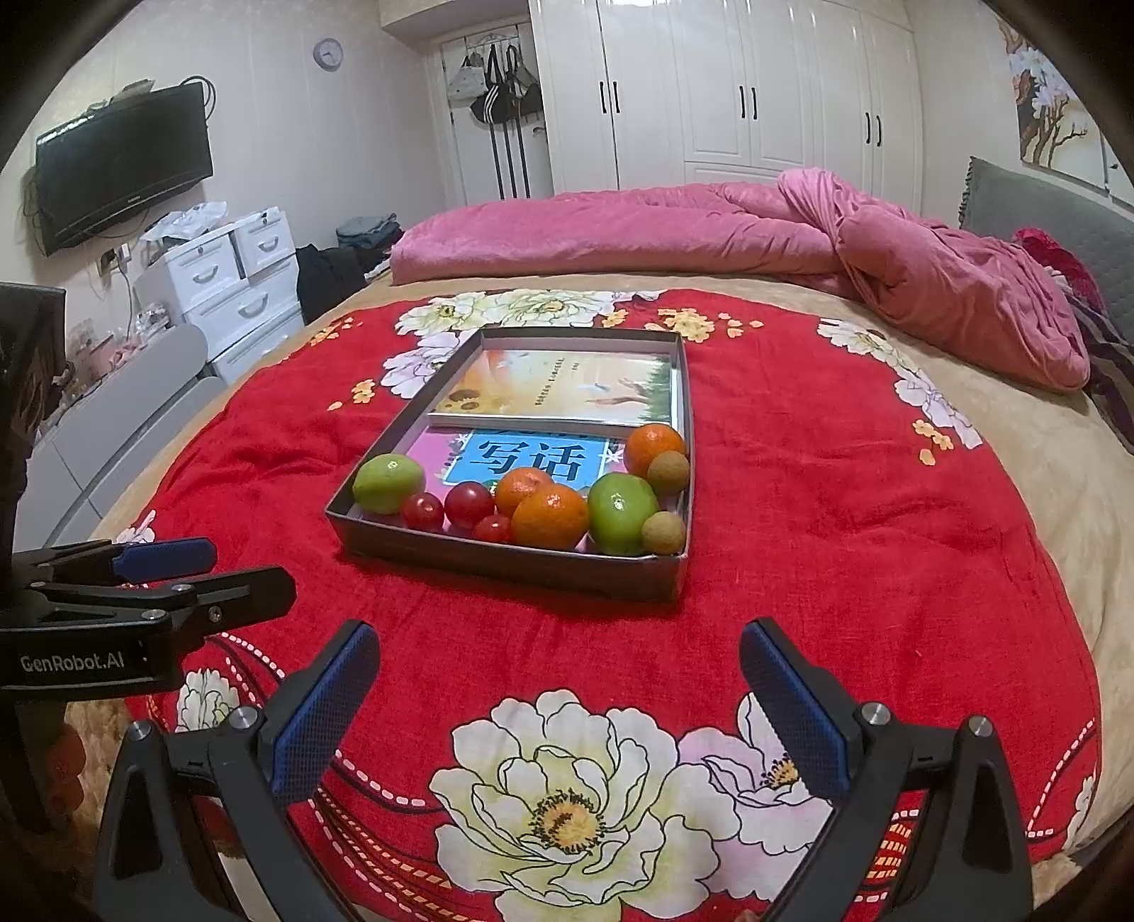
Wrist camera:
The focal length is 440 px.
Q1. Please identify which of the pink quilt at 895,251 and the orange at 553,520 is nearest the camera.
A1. The orange.

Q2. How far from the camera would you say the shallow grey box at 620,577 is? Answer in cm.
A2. 22.2 cm.

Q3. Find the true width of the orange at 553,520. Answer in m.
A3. 0.040 m.

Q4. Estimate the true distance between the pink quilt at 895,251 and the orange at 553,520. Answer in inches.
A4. 25.3 in.

